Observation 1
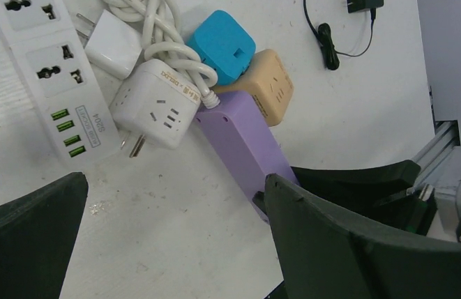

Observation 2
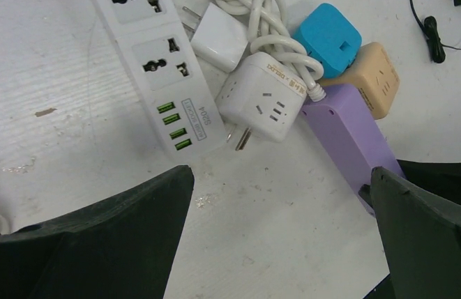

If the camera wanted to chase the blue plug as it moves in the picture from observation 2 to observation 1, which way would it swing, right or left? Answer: left
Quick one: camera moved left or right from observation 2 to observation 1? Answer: right
